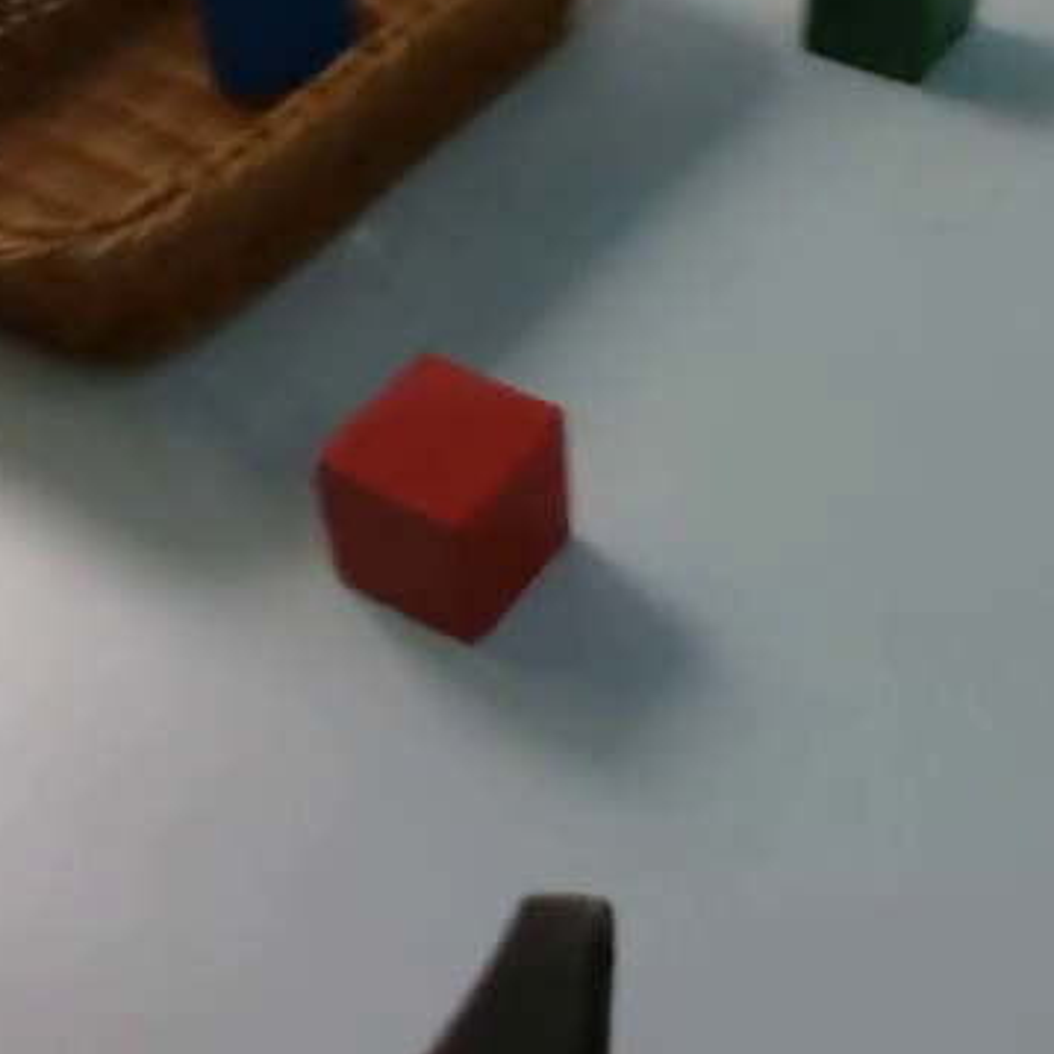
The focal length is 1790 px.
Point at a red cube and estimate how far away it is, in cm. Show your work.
Location: (446, 478)
Endpoints: (332, 436), (556, 548)
Apparent size = √((556 - 332)² + (548 - 436)²) = 250 px
True size ≈ 7.2 cm
Distance from the camera = focal length × true size / apparent size = 1790 × 7.2 / 250 = 51.6 cm
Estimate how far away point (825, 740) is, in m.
0.48
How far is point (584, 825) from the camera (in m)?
0.46
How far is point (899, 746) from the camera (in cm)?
47.9
